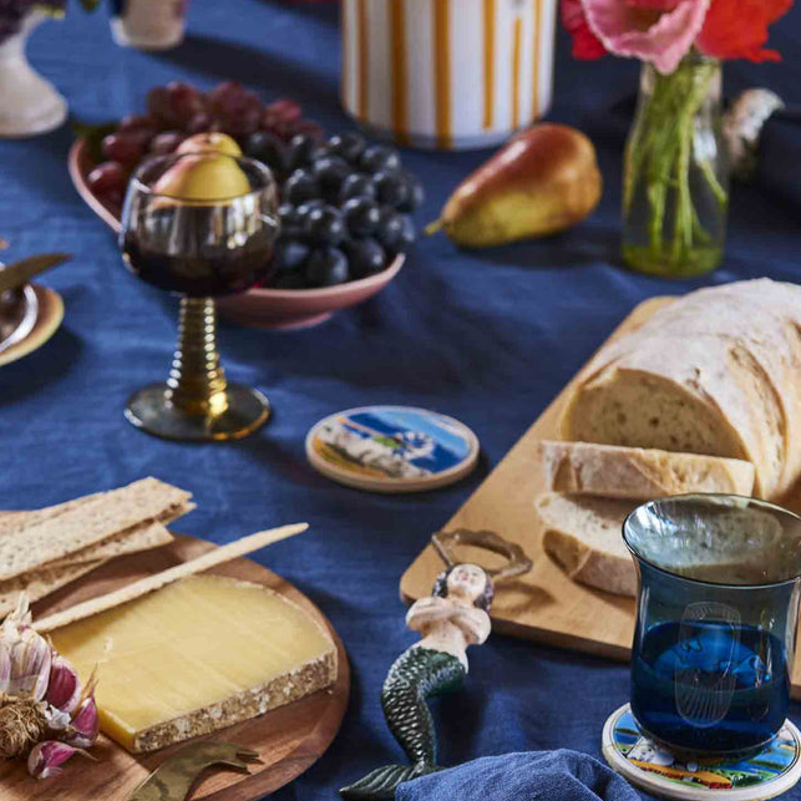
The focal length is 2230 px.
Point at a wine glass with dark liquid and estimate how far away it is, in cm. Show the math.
Pixel: (199, 265)
Edges: (197, 437), (202, 153)
Apparent size = √((202 − 197)² + (437 − 153)²) = 284 px
Physical size ≈ 16.7 cm
Depth = focal length × physical size / apparent size = 2230 × 16.7 / 284 = 131.1 cm
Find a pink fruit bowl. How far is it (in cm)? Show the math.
Pixel: (257, 298)
Edges: (67, 168), (346, 308)
Apparent size = √((346 − 67)² + (308 − 168)²) = 312 px
Physical size ≈ 20.5 cm
Depth = focal length × physical size / apparent size = 2230 × 20.5 / 312 = 146.5 cm
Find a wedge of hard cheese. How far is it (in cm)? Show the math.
Pixel: (197, 659)
Edges: (80, 672), (331, 642)
Apparent size = √((331 − 80)² + (672 − 642)²) = 253 px
Physical size ≈ 12.4 cm
Depth = focal length × physical size / apparent size = 2230 × 12.4 / 253 = 109.3 cm
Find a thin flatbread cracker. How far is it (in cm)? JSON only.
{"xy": [6, 551], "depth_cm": 116.7}
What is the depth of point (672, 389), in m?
1.220
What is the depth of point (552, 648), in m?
1.167
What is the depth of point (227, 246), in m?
1.296
